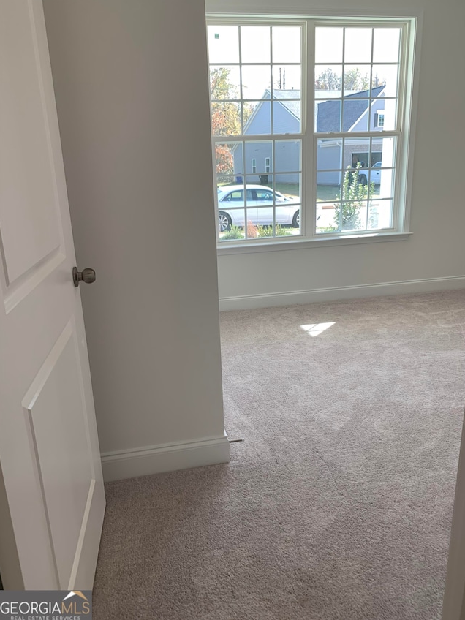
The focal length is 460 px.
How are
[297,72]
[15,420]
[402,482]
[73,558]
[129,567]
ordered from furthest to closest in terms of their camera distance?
[297,72], [402,482], [129,567], [73,558], [15,420]

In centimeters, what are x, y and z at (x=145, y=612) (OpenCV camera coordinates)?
(-25, 88, 135)

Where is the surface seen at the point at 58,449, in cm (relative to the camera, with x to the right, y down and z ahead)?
(-42, 34, 112)

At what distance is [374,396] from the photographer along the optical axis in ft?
8.41

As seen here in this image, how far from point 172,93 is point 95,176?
395 millimetres

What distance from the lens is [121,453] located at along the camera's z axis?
1928mm

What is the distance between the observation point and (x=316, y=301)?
13.9 feet

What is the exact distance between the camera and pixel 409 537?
1.59 m

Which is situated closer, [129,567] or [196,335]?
[129,567]

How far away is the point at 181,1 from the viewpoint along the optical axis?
153 centimetres

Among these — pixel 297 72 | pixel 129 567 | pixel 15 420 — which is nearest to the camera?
pixel 15 420

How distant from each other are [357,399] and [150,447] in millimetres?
1187

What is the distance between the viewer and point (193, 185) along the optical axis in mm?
1715

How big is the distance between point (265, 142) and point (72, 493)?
3.38 metres

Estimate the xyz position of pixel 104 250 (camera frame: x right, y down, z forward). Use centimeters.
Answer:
(-47, -22, 171)

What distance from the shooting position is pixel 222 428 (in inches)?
79.2

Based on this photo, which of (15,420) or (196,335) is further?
(196,335)

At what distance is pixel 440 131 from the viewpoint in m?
4.07

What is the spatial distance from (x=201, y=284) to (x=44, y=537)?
1064 millimetres

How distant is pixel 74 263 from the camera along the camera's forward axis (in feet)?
4.84

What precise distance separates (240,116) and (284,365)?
2163mm

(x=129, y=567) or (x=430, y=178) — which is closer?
(x=129, y=567)

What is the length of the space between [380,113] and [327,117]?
51 centimetres
